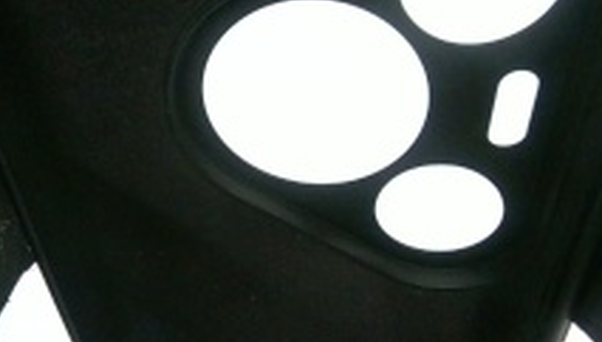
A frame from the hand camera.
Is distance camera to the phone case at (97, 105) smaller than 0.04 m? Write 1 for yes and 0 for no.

0

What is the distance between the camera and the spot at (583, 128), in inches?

2.9

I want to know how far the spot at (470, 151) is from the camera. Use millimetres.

77

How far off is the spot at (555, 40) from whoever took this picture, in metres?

0.069

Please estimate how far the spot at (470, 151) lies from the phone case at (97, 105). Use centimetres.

4.5

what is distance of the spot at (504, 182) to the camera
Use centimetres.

8.0

